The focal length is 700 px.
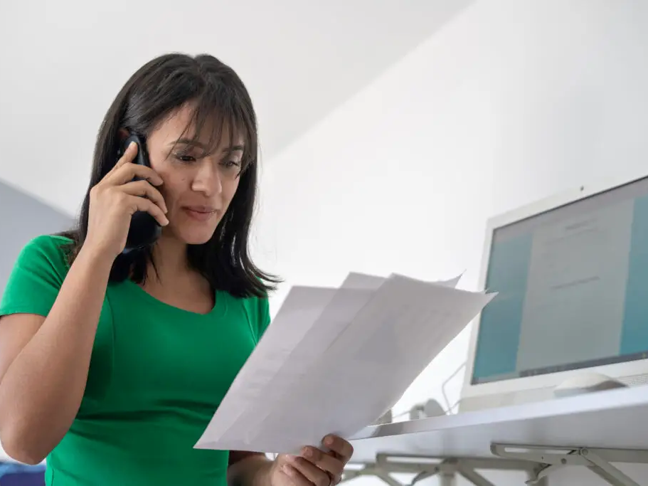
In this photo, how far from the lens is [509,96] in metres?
1.80

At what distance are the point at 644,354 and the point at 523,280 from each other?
1.02 ft

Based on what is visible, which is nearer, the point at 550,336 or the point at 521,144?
the point at 550,336

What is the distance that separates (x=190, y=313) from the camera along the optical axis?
100 centimetres

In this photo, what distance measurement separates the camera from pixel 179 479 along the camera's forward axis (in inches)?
34.5

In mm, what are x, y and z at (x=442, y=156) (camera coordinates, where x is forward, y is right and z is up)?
(1996, 336, 246)

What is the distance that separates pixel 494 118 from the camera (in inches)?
72.2

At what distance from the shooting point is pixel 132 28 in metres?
2.34

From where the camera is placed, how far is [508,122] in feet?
5.85

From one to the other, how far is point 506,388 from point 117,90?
2.03 m

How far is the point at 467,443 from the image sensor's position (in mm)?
944

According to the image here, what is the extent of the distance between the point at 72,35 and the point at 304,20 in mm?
788

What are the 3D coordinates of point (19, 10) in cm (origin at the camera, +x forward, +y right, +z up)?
(223, -98, 75)

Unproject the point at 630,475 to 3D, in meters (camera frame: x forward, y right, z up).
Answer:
(1.22, 0.53, -0.40)

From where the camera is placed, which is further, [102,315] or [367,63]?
[367,63]

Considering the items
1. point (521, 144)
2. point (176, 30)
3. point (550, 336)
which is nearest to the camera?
point (550, 336)

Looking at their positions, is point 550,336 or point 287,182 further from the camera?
point 287,182

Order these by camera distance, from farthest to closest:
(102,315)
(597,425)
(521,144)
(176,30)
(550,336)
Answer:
1. (176,30)
2. (521,144)
3. (550,336)
4. (102,315)
5. (597,425)

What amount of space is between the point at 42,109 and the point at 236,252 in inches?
75.5

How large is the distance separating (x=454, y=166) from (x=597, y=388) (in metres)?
1.25

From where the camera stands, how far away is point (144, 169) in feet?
3.02

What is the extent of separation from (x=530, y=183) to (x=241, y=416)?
1.16m

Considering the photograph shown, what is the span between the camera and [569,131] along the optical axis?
1587 mm
